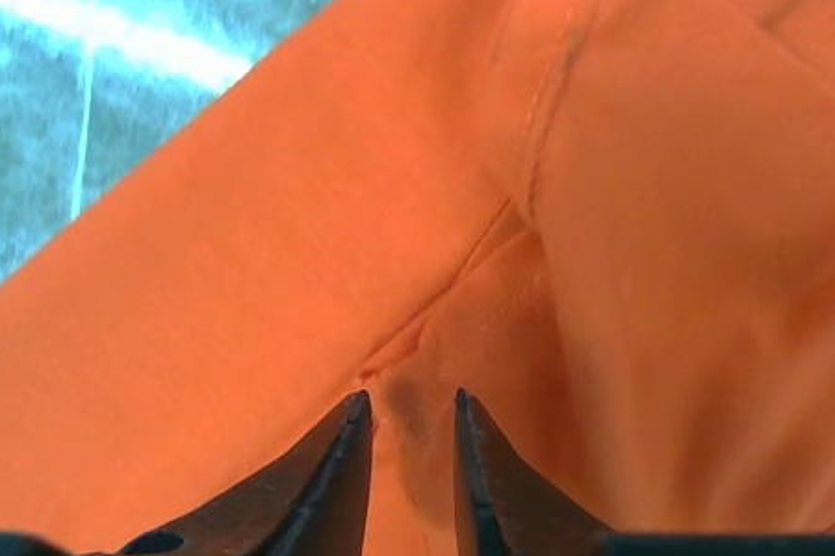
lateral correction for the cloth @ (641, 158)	Right.
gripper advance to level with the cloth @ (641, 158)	55 mm.
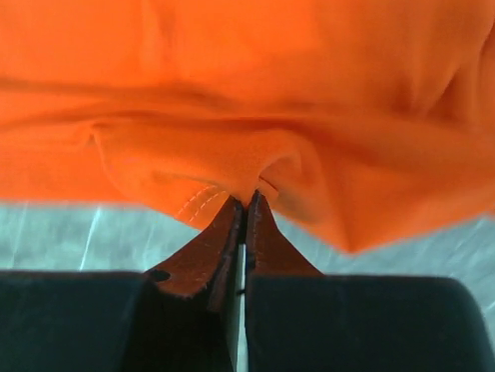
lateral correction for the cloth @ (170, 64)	Left.
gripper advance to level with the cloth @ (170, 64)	80 mm.
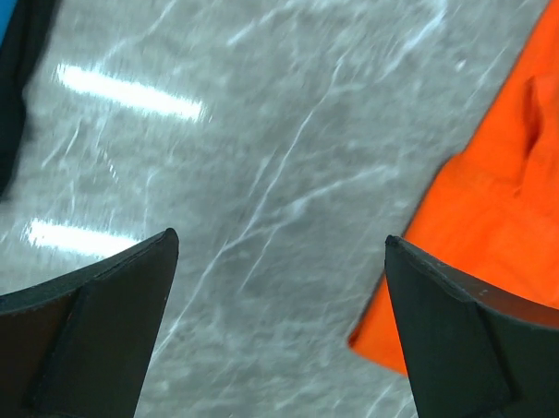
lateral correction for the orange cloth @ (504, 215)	Right.
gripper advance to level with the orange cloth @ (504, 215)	115 mm.
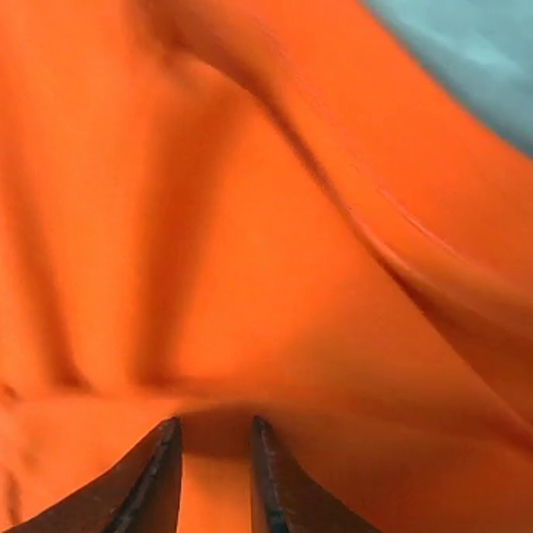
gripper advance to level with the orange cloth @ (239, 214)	30 mm.
